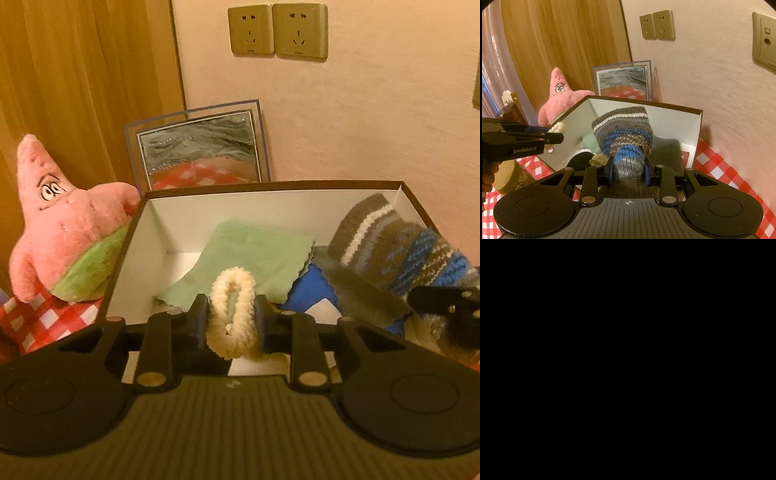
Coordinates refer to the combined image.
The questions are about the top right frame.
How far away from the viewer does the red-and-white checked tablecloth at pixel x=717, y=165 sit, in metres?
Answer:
about 0.276 m
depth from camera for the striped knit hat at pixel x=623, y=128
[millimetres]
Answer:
about 152 mm
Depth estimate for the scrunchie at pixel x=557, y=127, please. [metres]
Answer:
about 0.217 m
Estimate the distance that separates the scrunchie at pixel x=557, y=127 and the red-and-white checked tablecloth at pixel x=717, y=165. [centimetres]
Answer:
about 35.7 cm
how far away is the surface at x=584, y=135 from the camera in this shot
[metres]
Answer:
about 0.443 m
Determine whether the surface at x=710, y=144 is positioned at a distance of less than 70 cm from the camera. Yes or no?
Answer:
yes
